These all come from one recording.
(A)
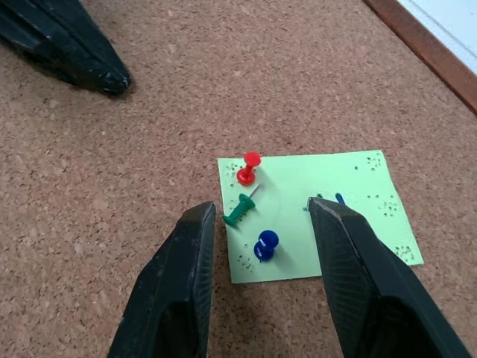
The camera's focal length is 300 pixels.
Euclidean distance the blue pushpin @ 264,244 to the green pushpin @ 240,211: 1.8 centimetres
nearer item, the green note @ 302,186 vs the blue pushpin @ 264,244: The blue pushpin
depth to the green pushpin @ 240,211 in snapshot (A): 11.4 centimetres
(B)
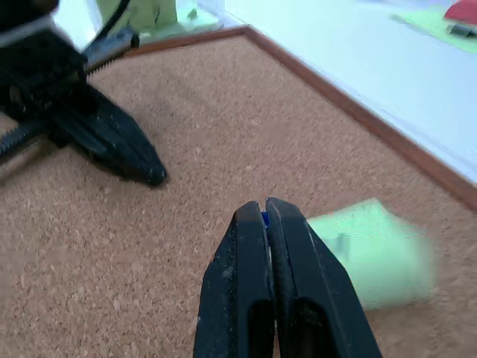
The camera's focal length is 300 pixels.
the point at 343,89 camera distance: 26.7 centimetres
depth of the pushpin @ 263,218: 8.7 centimetres
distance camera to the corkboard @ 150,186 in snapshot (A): 11.8 centimetres
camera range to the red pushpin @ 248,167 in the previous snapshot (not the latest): 11.5 centimetres
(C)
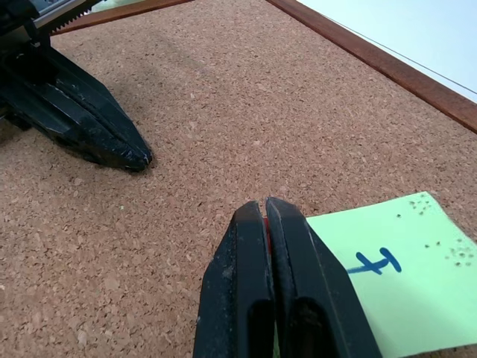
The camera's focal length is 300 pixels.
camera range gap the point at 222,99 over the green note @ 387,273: 6.8 centimetres
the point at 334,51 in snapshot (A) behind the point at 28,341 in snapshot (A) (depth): 6.2 centimetres
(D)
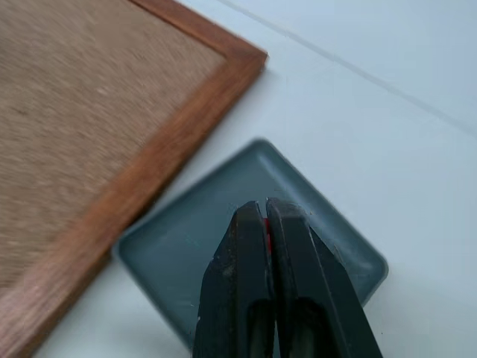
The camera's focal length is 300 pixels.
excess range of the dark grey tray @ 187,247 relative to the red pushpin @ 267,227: 3.9 centimetres
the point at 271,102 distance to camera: 15.9 centimetres
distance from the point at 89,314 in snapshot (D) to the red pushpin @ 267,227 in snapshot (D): 7.2 centimetres
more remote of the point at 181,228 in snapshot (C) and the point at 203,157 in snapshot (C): The point at 203,157 in snapshot (C)
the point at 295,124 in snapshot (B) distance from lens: 21.4 centimetres
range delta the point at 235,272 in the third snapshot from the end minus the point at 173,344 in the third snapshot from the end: -5.1 centimetres
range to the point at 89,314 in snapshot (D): 10.1 centimetres
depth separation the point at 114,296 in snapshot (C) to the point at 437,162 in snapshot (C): 3.1 centimetres
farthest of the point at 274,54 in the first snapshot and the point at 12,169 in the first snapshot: The point at 274,54 in the first snapshot
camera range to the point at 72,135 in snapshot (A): 12.4 centimetres
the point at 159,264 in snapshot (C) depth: 10.8 centimetres
